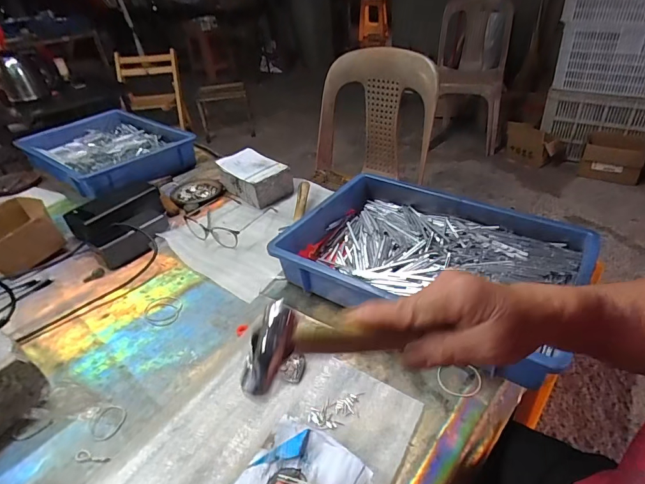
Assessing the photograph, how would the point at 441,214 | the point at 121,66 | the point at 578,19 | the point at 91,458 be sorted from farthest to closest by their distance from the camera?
the point at 121,66 → the point at 578,19 → the point at 441,214 → the point at 91,458

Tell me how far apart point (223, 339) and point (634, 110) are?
170.9cm

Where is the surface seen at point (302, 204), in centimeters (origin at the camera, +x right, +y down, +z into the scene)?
(-3.7, -7.3, 76.2)

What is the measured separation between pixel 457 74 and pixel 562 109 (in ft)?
1.515

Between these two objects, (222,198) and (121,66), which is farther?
(121,66)

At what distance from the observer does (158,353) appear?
1.813 feet

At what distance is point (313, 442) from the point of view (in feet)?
1.262

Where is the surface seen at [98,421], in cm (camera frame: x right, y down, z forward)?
(-25.8, 20.8, 47.6)

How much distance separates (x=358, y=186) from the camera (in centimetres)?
72.9

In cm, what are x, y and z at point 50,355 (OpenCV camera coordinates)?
(-36.4, 15.3, 55.8)

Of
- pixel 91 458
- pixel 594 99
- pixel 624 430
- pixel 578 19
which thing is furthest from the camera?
pixel 594 99

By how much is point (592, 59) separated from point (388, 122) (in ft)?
3.118

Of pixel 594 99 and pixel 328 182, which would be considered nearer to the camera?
pixel 328 182

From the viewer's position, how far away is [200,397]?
0.481m

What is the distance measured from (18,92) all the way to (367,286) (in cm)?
169.5

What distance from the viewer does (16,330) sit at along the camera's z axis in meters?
0.604

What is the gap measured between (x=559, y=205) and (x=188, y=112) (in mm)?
2035

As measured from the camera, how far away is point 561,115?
1552 mm

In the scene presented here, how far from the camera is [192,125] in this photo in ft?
7.993

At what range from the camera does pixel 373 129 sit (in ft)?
3.769

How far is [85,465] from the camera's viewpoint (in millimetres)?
439

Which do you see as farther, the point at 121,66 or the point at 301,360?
the point at 121,66

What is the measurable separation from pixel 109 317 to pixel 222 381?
0.232 m
